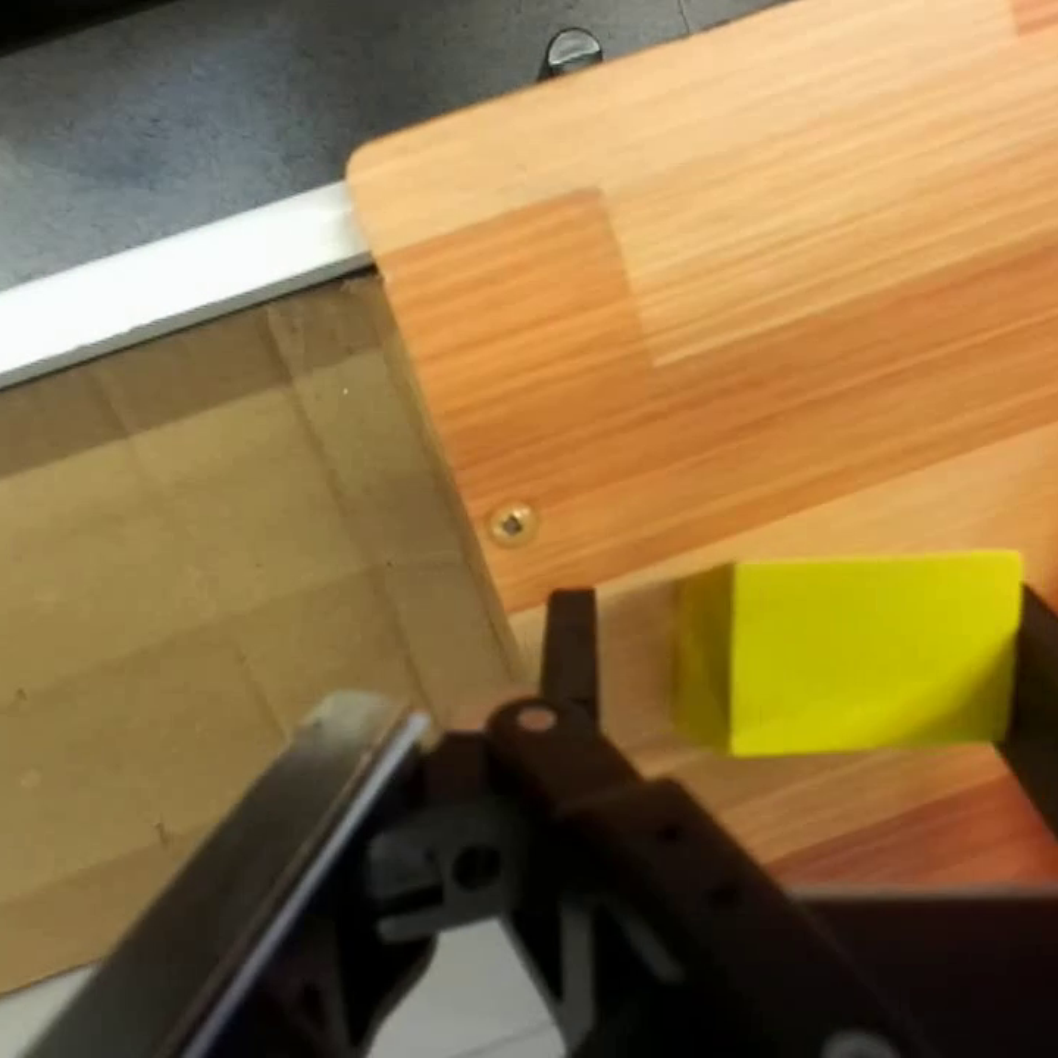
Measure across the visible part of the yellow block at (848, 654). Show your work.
Real size ≈ 2.7 cm
Edge pixels: (844, 561), (854, 750)
Size in the image = √((854 - 844)² + (750 - 561)²) = 189 px
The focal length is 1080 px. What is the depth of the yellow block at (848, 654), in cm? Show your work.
Depth = focal length · real size / size in the image = 1080 · 2.7 / 189 = 15.4 cm
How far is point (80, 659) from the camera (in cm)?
25.9
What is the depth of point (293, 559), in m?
0.261
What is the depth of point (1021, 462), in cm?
18.8
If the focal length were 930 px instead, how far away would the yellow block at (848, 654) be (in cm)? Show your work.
Depth = focal length · real size / size in the image = 930 · 2.7 / 189 = 13.3 cm
